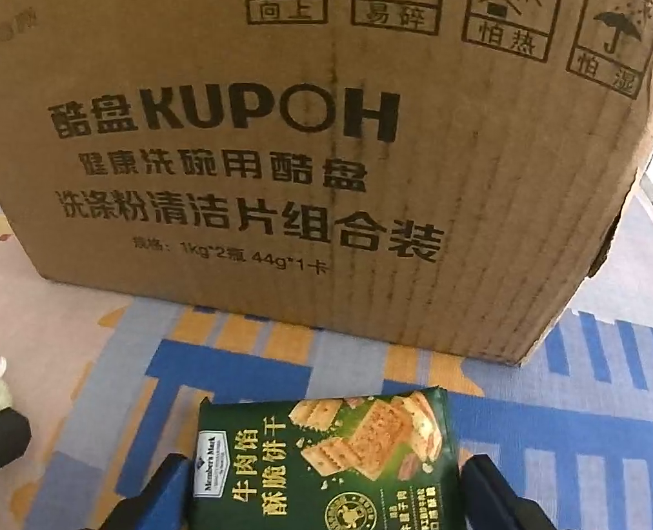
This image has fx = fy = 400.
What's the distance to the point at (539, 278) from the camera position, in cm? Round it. approx. 10 cm
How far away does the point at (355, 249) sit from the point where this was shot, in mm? approx. 111 mm
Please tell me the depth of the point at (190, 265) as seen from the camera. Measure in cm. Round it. approx. 13 cm
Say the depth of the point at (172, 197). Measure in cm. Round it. approx. 11 cm
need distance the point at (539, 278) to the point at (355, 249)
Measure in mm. approx. 52 mm
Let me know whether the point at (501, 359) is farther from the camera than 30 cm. nope
